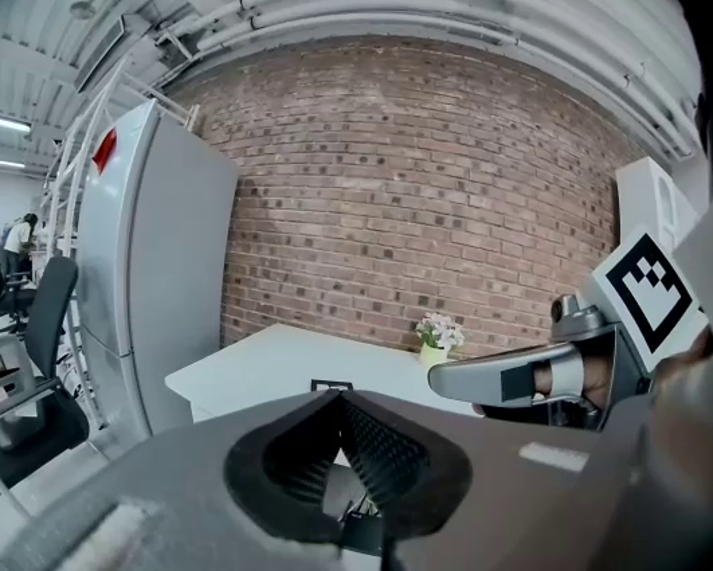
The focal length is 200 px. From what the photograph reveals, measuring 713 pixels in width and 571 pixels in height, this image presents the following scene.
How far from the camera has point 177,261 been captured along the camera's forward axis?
58.9 cm

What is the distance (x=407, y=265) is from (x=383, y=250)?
4.68 inches

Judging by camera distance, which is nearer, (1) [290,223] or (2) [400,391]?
(2) [400,391]

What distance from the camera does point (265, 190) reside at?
88.7 cm

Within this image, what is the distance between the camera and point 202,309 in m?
0.748

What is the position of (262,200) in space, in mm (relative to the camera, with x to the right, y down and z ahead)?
(-454, -422, 892)

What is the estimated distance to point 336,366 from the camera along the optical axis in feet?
2.000

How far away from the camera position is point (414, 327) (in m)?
0.858

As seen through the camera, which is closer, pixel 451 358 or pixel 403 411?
pixel 403 411

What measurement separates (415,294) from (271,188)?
0.834 metres

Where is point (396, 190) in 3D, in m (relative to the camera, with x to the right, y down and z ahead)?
(0.177, -0.409, 0.826)

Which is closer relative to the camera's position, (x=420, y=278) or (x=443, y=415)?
(x=443, y=415)

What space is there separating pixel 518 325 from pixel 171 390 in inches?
60.97

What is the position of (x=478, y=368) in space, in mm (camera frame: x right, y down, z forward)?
(81, 53, 117)

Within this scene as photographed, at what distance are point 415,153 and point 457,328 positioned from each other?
0.751m

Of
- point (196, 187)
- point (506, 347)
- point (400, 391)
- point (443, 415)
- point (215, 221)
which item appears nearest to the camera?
point (443, 415)

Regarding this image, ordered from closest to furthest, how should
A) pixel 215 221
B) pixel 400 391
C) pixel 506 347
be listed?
pixel 400 391, pixel 215 221, pixel 506 347

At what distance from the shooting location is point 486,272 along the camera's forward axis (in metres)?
0.810

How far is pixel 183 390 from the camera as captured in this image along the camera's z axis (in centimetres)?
31.8

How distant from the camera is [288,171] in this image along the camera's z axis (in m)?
0.868

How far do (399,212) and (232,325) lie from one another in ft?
3.283

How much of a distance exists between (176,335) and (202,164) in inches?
27.16

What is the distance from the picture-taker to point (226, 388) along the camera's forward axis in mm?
375
